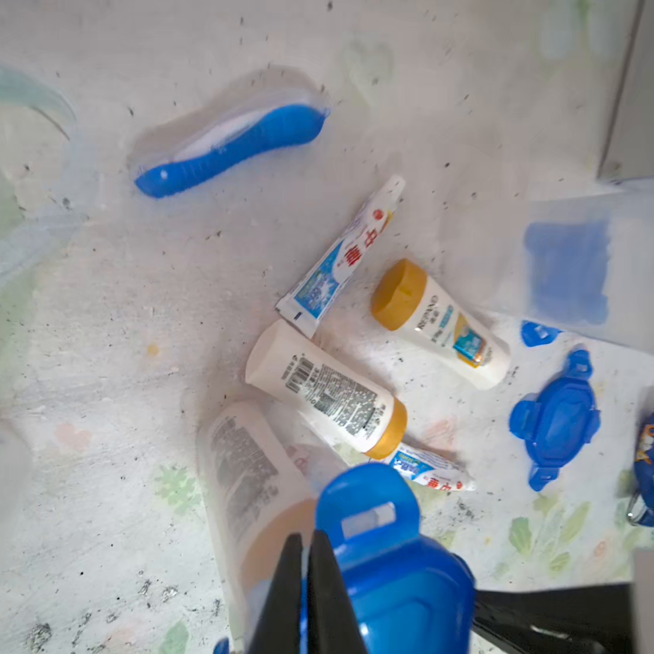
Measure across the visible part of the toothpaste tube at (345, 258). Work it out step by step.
Actual size ≈ 9.7 cm
Edge pixels: (291, 323), (401, 193)
Apparent size = √((401 − 291)² + (323 − 193)²) = 170 px
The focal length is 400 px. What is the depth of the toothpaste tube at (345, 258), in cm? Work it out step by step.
Distance = focal length × actual size ÷ apparent size = 400 × 9.7 ÷ 170 = 22.8 cm
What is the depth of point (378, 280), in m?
0.258
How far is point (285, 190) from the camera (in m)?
0.221
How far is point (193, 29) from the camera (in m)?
0.188
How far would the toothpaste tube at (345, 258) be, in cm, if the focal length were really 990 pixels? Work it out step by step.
Distance = focal length × actual size ÷ apparent size = 990 × 9.7 ÷ 170 = 56.5 cm
